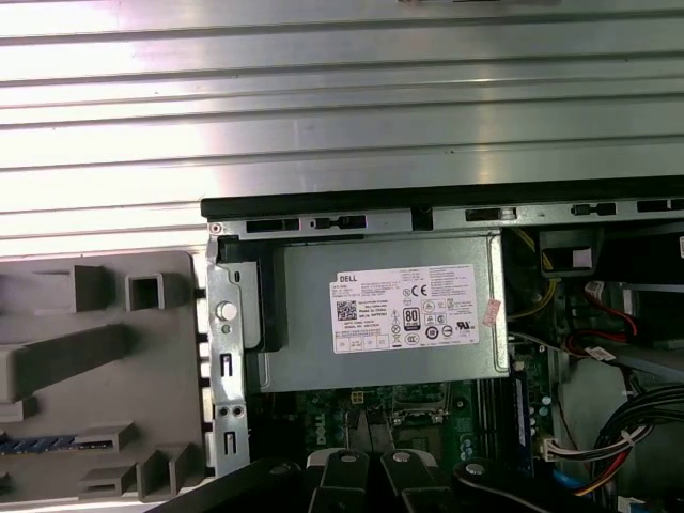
Operator: is the spot at (43, 200) further away than 30 centimetres from cam
Robot: yes
Operator: Camera-to-spot at (451, 174) range in centimeters?
Robot: Estimated at 38.9 centimetres.
Operator: What's the camera depth reading for the spot at (475, 441) in centimeters?
Robot: Around 36.3 centimetres.
Operator: Find out if the spot at (208, 463) is farther than 20 centimetres from the camera
Robot: yes
Operator: does the spot at (453, 161) sit further than 90 centimetres away from the lens
Robot: no
Operator: how far the spot at (55, 192) from the spot at (453, 161)
In centimeters, please.
Robot: ~36.6 centimetres
